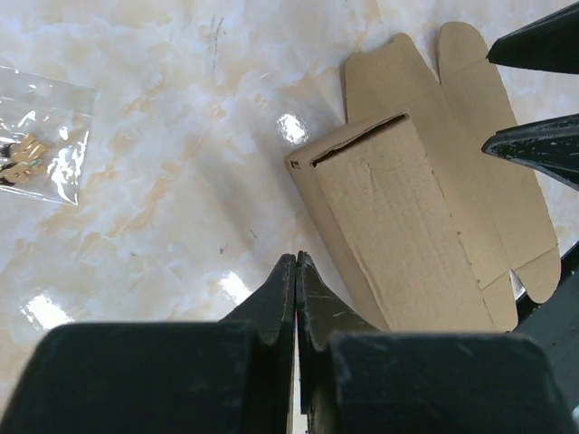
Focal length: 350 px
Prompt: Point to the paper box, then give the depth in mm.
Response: (407,227), 165 millimetres

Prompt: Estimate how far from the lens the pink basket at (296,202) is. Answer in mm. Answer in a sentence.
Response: I don't see any pink basket in this image.

